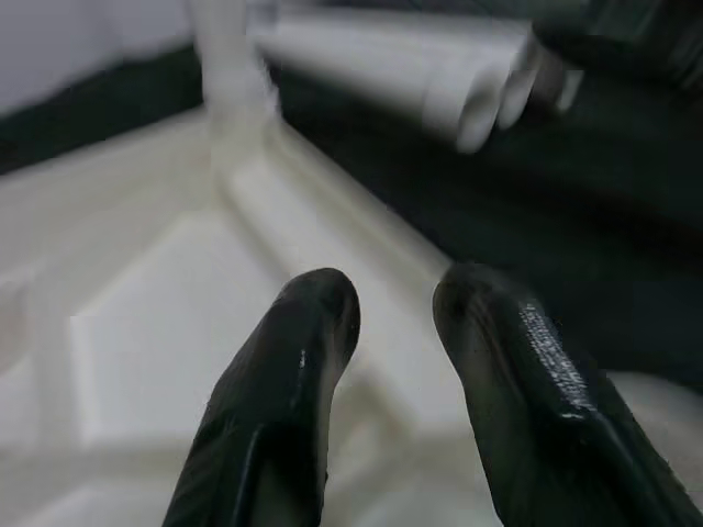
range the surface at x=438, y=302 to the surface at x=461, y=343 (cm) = 1.6
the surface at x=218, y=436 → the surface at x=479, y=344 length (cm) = 4.3
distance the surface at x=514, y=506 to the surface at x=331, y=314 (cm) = 4.1
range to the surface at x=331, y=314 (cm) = 7.7
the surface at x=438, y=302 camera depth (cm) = 10.1
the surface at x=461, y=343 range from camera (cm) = 8.6
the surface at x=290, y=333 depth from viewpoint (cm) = 6.8
